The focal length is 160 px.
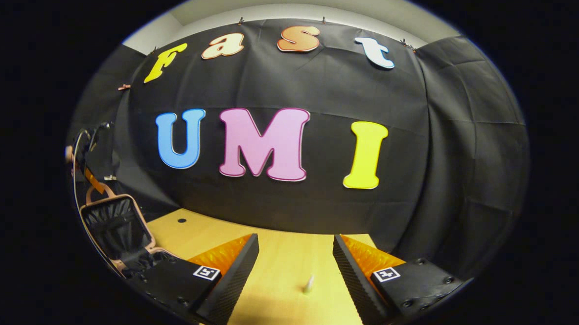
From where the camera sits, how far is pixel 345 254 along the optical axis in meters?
0.096

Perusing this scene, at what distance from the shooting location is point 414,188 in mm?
563

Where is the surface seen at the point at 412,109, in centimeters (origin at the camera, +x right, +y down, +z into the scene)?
(56.5, -29.1, 51.4)

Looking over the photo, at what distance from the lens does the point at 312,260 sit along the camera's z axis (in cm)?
48.6

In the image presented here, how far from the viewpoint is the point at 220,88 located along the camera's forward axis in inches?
21.79

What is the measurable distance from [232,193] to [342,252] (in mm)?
626

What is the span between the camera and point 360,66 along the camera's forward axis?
0.509m

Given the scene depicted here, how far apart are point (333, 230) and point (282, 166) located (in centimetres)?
43.1

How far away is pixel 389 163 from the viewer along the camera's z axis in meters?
0.561

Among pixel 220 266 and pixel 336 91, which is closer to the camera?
pixel 220 266

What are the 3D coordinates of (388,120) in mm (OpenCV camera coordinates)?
(410, -205, 535)

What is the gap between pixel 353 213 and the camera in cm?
62.0

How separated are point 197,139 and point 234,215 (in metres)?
0.448

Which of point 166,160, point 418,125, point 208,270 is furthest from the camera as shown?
point 166,160

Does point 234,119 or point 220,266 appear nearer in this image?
point 220,266

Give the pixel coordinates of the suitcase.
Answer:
(116, 231)

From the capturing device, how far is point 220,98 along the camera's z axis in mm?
561

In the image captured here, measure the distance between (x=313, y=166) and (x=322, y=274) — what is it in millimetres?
468
